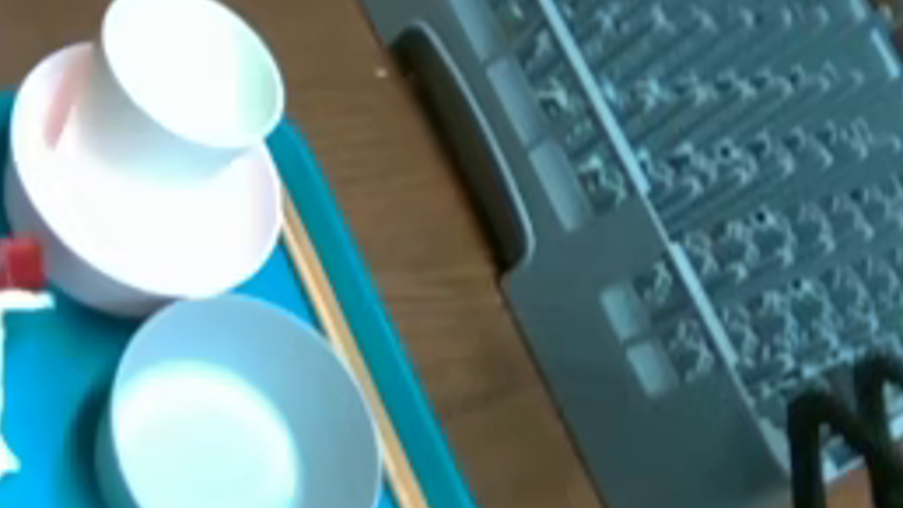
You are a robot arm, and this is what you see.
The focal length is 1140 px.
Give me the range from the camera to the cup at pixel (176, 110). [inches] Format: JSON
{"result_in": 17.0}
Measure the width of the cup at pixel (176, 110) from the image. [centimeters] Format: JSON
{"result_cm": 7.6}
